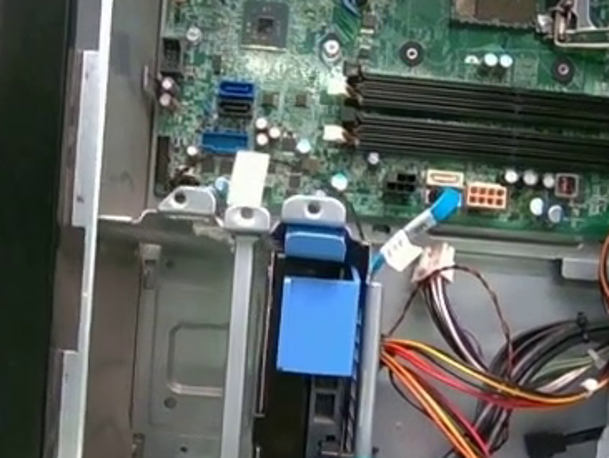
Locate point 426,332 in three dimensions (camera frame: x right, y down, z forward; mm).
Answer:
(62, 52, 327)

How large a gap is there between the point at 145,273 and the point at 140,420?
0.243 ft

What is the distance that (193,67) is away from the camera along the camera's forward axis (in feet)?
1.07

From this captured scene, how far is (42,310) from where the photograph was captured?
0.533ft

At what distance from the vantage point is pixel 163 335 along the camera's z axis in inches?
13.06

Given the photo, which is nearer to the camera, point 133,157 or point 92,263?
point 92,263

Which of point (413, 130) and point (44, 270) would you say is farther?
point (413, 130)

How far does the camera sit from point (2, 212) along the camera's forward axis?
164 millimetres

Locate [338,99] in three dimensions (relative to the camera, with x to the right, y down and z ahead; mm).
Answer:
(17, -62, 326)

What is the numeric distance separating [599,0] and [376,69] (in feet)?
0.38

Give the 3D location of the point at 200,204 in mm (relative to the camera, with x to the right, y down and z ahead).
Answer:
(-28, -6, 180)

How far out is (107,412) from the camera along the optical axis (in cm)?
27.3

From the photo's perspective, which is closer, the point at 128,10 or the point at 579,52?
the point at 128,10

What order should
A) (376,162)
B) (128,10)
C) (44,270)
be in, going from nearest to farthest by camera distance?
(44,270)
(128,10)
(376,162)

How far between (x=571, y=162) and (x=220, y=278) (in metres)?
0.18

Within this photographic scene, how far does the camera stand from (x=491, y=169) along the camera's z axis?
0.32 m

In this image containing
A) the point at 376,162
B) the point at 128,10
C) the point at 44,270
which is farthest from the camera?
the point at 376,162

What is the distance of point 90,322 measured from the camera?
0.560 ft

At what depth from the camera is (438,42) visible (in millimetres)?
330

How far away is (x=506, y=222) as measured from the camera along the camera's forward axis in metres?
0.32

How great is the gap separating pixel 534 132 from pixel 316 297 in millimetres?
192

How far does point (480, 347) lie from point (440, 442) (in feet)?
0.20

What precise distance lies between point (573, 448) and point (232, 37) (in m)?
0.27
